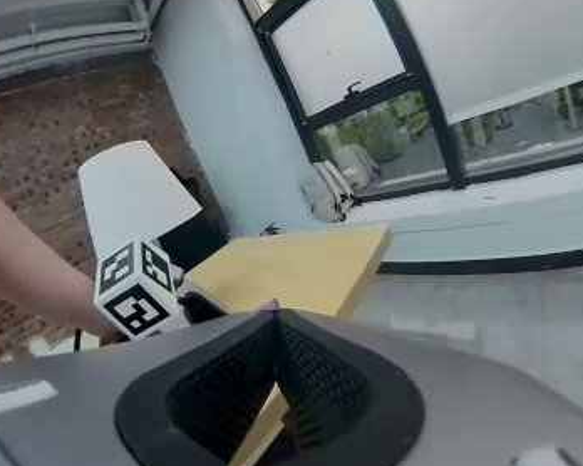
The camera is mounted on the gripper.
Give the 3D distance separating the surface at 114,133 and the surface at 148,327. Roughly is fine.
230 cm
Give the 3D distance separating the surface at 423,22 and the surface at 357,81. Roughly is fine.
51 cm
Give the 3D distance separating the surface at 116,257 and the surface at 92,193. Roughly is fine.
19 cm
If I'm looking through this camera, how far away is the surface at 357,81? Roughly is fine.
135 cm
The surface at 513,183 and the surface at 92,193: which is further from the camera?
the surface at 513,183
